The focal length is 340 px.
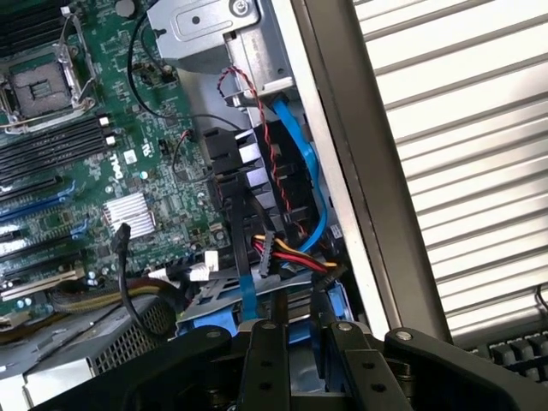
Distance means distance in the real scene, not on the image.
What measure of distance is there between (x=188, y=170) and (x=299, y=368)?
22.2cm

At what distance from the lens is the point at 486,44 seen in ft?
1.20

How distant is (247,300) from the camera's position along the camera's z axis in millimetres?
181

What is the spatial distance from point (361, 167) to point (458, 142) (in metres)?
0.24

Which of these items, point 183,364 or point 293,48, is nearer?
point 183,364

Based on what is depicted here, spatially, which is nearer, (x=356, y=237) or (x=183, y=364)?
(x=183, y=364)

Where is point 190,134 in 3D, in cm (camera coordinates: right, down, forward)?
(-8.5, -7.6, 34.2)

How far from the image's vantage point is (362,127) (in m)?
0.20

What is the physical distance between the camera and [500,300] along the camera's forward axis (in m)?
0.39

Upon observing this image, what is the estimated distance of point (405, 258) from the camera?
205mm

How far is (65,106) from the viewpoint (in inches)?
14.01

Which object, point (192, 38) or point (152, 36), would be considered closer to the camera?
point (192, 38)

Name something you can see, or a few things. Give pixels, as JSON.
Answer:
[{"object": "disk", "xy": [205, 324]}]

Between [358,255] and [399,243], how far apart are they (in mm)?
26

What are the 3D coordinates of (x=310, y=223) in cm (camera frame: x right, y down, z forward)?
(2.9, 1.1, 27.0)

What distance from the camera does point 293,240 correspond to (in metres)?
0.28

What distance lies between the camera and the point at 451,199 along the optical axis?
380 mm

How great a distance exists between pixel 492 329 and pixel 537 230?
0.12 meters
